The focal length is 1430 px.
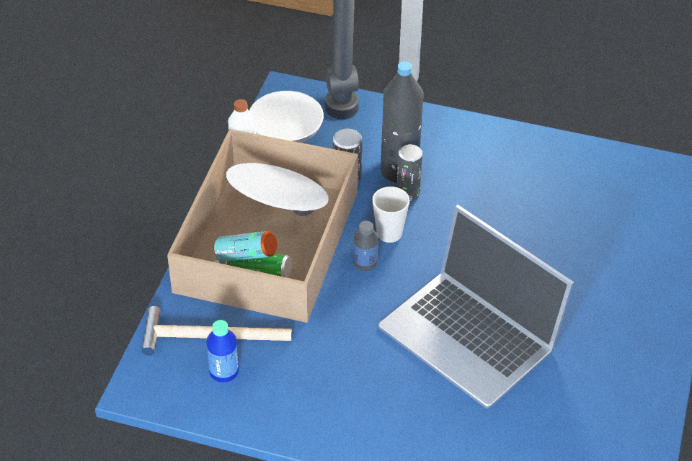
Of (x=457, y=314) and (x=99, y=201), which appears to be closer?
(x=457, y=314)

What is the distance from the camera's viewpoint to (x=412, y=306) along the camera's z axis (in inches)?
117.90

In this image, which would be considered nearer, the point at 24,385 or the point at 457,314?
the point at 457,314

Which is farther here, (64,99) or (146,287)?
(64,99)

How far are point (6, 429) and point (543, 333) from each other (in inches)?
56.56

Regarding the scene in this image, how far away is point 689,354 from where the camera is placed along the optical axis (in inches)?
115.36

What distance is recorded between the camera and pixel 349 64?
10.865 feet

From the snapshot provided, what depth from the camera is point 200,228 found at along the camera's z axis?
3.120 metres

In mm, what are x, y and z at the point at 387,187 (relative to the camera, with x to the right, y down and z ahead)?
(90, -93, 3106)

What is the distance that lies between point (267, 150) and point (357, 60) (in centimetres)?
140.8

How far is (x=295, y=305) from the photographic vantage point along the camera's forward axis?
2947mm

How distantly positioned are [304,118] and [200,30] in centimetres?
137.1

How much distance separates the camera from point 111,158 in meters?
4.239

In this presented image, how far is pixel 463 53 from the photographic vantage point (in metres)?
4.586

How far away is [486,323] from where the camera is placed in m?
2.964

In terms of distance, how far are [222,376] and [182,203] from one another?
4.361 ft

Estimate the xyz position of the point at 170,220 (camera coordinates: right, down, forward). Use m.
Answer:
(-0.500, -0.028, 4.064)
